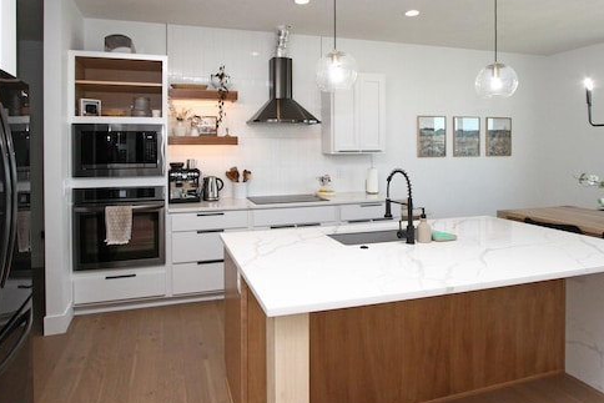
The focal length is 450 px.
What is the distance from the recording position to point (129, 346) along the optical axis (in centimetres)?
325

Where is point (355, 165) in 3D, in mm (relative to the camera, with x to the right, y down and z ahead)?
(617, -421, 5135)

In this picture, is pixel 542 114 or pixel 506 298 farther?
pixel 542 114

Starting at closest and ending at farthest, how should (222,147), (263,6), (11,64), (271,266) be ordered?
(271,266), (11,64), (263,6), (222,147)

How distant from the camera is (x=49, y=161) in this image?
3.47 meters

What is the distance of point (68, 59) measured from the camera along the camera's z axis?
3.65m

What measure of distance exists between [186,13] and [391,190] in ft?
9.45

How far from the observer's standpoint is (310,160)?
16.3ft

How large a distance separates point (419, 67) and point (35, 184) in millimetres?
4211

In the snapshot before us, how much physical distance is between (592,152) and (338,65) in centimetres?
425

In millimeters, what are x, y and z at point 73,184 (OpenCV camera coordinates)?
(-1842, -145, 3717)

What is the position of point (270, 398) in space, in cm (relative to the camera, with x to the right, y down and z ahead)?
(-11, 67, 156)

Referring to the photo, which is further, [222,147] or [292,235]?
[222,147]

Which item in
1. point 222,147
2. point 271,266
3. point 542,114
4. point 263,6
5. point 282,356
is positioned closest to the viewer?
point 282,356

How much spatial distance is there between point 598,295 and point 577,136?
3.81 meters

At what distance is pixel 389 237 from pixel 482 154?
3761 millimetres

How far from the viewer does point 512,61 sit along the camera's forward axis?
566 centimetres

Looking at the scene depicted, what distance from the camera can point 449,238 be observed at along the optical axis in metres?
2.37

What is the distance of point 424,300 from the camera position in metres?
2.31

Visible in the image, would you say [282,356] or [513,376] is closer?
[282,356]

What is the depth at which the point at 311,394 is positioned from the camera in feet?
7.20

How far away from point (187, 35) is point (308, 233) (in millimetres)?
2858

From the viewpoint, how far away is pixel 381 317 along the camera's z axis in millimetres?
2241
